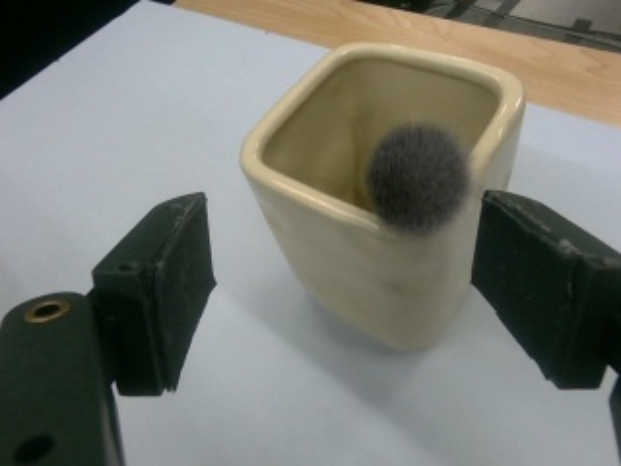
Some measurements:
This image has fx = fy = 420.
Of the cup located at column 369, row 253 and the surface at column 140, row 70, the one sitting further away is the surface at column 140, row 70.
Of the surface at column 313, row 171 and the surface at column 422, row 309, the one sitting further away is the surface at column 313, row 171.
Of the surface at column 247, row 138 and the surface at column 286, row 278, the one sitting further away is the surface at column 286, row 278.
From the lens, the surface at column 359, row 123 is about 19.9 centimetres away.
